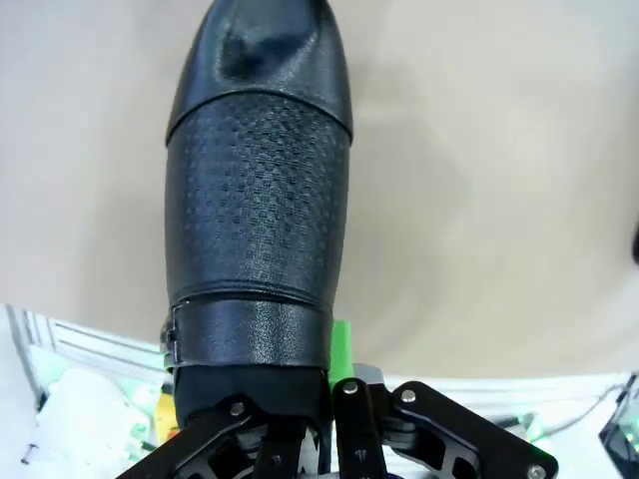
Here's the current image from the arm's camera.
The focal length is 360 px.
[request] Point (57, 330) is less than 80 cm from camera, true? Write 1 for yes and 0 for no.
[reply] 1
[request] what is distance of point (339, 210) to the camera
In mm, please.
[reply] 131 mm
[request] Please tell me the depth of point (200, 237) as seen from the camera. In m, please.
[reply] 0.114 m
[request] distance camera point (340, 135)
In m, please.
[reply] 0.129 m
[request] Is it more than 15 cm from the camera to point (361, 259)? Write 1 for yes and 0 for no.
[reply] 1
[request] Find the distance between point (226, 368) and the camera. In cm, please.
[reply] 10.8 cm
